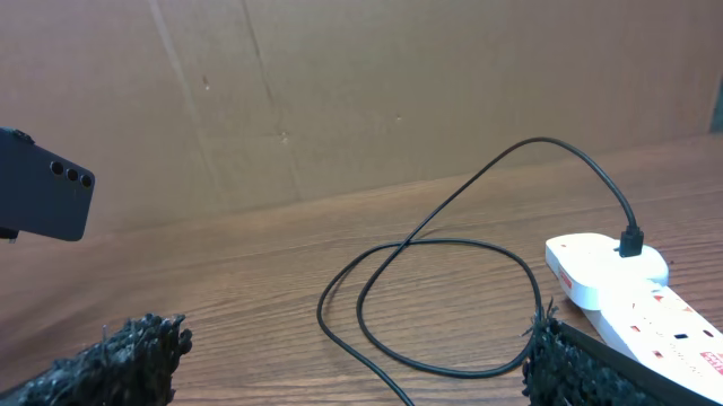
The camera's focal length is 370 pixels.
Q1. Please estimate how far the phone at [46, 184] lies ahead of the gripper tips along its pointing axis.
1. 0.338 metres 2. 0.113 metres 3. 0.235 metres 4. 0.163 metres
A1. 3. 0.235 metres

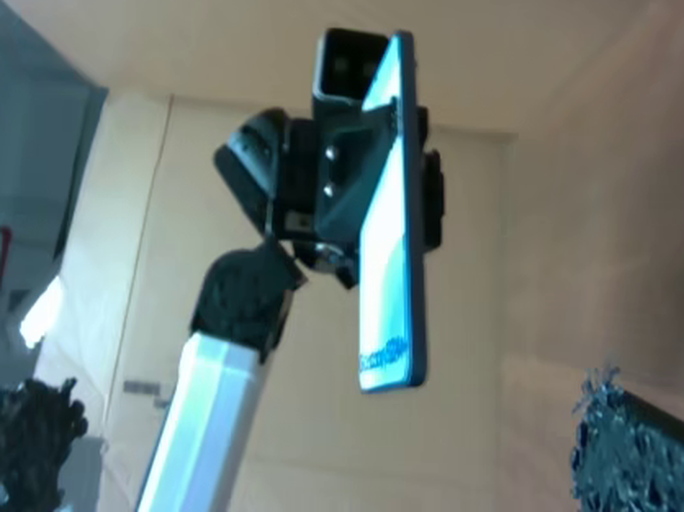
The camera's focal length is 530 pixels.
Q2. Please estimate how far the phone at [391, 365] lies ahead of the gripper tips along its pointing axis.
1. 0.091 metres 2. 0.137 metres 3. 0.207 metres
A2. 1. 0.091 metres

